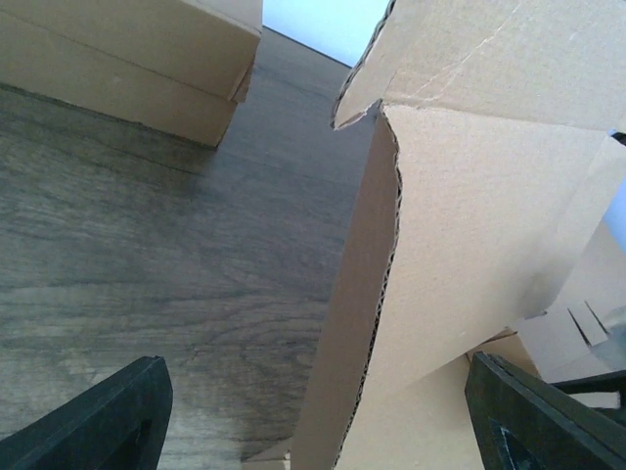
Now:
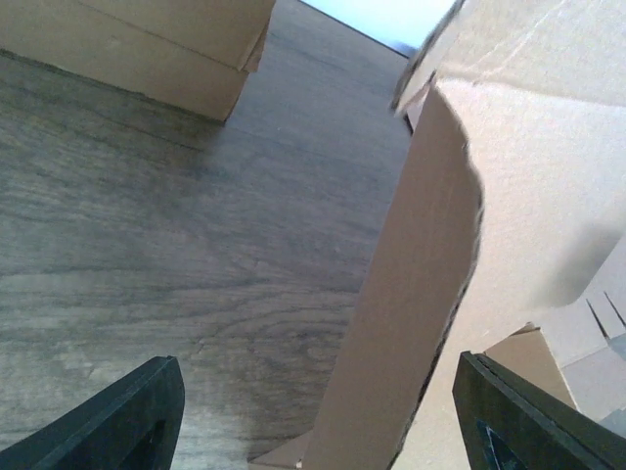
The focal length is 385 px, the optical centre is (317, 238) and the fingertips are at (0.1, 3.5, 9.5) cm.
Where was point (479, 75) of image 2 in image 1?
[421, 102]
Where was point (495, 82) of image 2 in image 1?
[437, 107]
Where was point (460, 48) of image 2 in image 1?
[400, 81]
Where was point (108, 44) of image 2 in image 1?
[110, 80]
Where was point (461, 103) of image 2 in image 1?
[407, 124]
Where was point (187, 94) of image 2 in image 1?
[181, 123]
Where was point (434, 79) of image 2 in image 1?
[382, 106]
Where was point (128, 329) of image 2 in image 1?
[128, 337]
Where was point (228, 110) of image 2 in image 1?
[219, 136]
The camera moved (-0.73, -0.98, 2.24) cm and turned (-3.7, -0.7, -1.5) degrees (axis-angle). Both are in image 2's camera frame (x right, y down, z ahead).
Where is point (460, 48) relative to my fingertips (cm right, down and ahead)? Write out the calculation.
Match in image 1: (400, 81)
Lens distortion: small
Without the rotation = (400, 81) rotated by (3.7, 0.7, 1.5) degrees = (412, 53)
Parallax in x = 412 - 460 = -48 px
Pixels from centre = 412 - 317 = 95 px
Depth = (focal length · move right - pixels from centre · move ahead) / parallax = (385 · (-0.73) - 95 · 2.24) / (-48) = (-281.05 - 212.8) / (-48) = -493.85 / (-48) = 10.3 cm
Right of the camera = (x - centre x) · depth / focal length = (460 - 317) · 10.3 / 385 = 3.8 cm
Down from the camera = (y - centre y) · depth / focal length = (48 - 238) · 10.3 / 385 = -5.1 cm
From the fingertips = (right, down, depth) - fingertips = (3.8, -5.1, 10.3) - (0.1, 3.5, 9.5) = (3.7, -8.6, 0.8) cm
Between the fingers? no
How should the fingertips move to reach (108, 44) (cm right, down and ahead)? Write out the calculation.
Match in image 1: (110, 80)
Lens distortion: small
Without the rotation = (110, 80) rotated by (3.7, 0.7, 1.5) degrees = (115, 46)
Parallax in x = 115 - 108 = 7 px, too small to triangulate
Estimated depth ≈ 25.1 cm
Right of the camera ≈ -13.8 cm
Down from the camera ≈ -12.8 cm
From the fingertips = (right, down, depth) - fingertips = (-13.8, -12.8, 25.1) - (0.1, 3.5, 9.5) = (-13.9, -16.3, 15.6) cm
Between the fingers? no
